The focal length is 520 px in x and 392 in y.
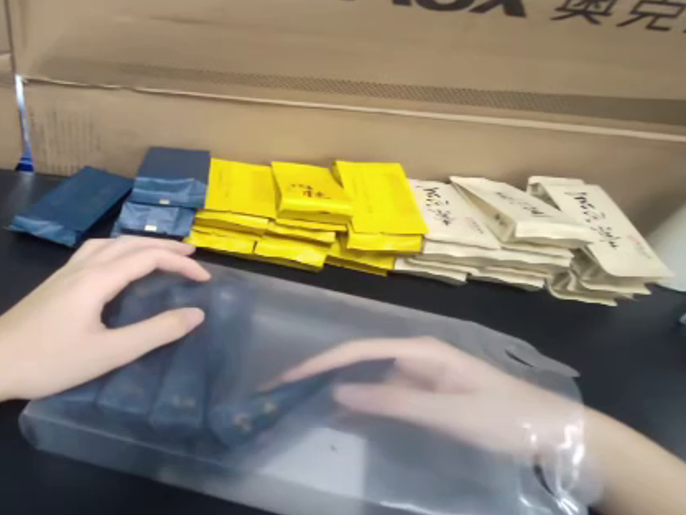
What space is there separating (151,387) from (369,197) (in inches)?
10.27

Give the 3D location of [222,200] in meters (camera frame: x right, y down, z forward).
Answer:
(-0.092, -0.057, 0.389)

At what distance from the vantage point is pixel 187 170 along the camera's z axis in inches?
14.93

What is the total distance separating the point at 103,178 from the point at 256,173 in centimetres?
13.4

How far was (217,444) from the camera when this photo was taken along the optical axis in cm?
23.4

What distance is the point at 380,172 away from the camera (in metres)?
0.456

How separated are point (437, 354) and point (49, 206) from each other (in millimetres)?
300

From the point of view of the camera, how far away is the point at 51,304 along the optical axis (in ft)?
0.743

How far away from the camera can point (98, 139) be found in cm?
41.7

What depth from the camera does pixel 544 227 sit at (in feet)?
1.394

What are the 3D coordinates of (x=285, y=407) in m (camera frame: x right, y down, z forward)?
(-0.030, 0.093, 0.262)

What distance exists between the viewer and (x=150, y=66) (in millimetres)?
367

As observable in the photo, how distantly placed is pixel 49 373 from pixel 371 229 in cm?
26.5

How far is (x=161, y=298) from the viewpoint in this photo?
0.960 ft

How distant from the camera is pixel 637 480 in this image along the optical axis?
0.281 m

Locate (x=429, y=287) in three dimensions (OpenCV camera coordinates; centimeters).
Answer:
(6.5, 3.0, 45.9)
